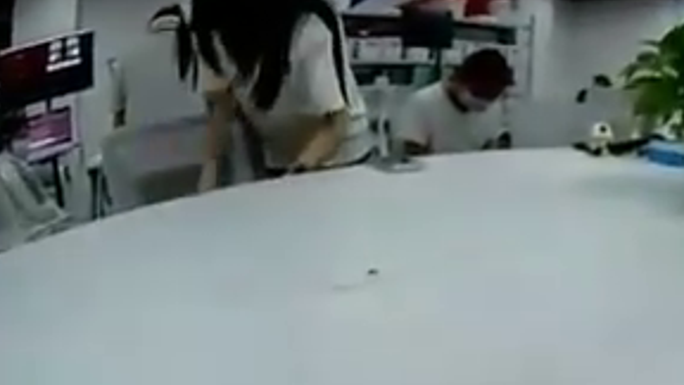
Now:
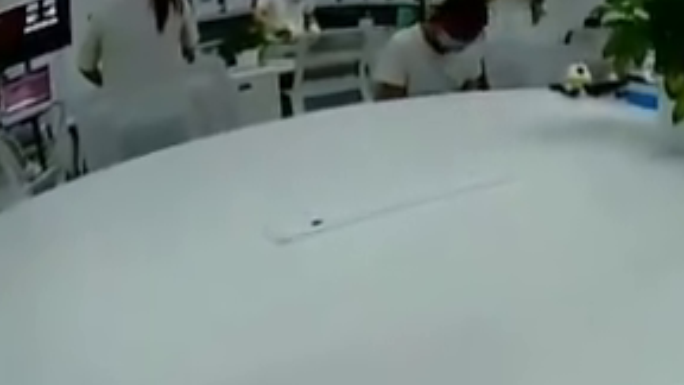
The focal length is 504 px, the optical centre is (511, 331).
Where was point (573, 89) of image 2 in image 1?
[597, 147]
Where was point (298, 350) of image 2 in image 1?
out of view
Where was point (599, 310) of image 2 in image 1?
[666, 358]
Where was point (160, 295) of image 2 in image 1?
[207, 337]
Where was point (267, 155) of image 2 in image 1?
[302, 205]
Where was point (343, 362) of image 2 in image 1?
out of view
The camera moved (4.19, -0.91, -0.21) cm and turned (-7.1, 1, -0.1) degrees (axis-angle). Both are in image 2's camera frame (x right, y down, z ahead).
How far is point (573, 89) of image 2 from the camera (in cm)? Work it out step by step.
Match in image 1: (597, 147)
Lens distortion: too large to triangulate
Depth by eye ~ 124.6 cm
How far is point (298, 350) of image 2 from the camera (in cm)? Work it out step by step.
Match in image 1: out of view, so can't triangulate
Depth by eye ~ 29.1 cm
